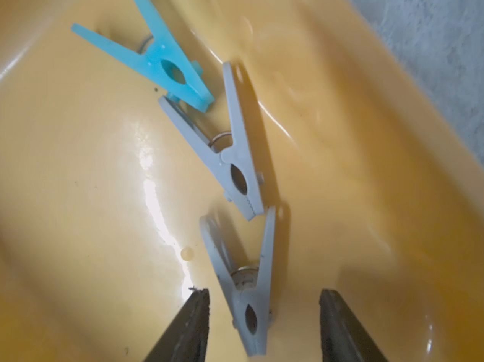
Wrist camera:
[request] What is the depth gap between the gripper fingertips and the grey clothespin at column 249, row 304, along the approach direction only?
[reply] 0.8 centimetres
